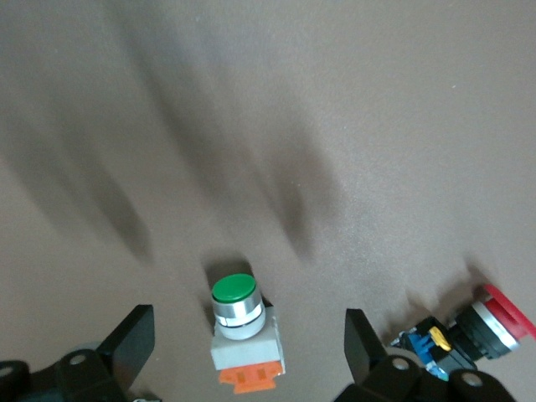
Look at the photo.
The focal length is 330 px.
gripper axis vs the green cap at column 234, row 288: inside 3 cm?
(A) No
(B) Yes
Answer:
B
